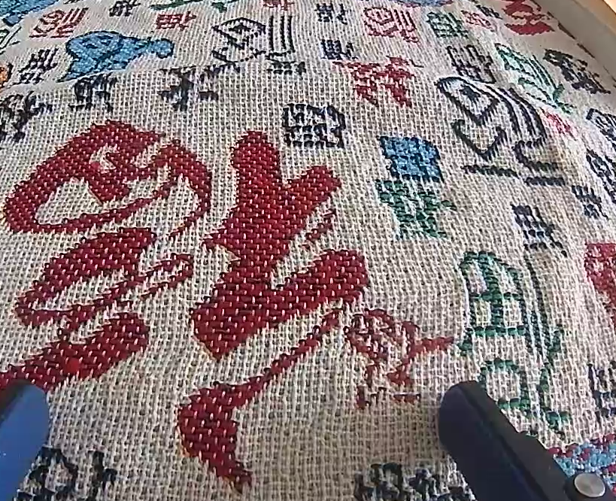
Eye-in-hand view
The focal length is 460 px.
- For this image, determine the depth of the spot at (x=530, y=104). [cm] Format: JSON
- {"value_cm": 19.1}
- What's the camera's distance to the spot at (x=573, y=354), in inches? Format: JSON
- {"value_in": 5.0}
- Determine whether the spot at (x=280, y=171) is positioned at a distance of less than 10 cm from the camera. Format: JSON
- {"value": false}
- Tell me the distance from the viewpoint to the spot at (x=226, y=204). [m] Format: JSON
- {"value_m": 0.146}
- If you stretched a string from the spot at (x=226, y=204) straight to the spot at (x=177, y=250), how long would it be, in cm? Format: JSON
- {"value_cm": 2.3}
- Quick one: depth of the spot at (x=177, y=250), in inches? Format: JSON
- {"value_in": 5.3}
